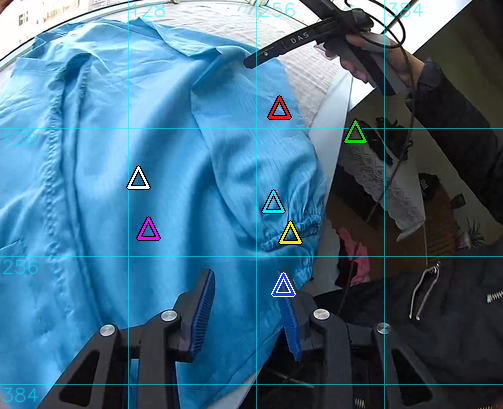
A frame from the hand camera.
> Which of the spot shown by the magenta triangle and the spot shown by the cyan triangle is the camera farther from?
The spot shown by the cyan triangle
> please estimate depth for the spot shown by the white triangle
15.0 centimeters
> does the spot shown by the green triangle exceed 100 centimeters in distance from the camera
No
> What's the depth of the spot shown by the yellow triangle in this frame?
18.1 centimeters
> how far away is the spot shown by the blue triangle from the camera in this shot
10.2 centimeters
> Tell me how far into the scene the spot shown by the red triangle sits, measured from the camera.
26.0 centimeters
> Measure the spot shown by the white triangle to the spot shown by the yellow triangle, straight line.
13.4 centimeters
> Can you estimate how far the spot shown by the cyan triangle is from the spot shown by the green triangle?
75.4 centimeters
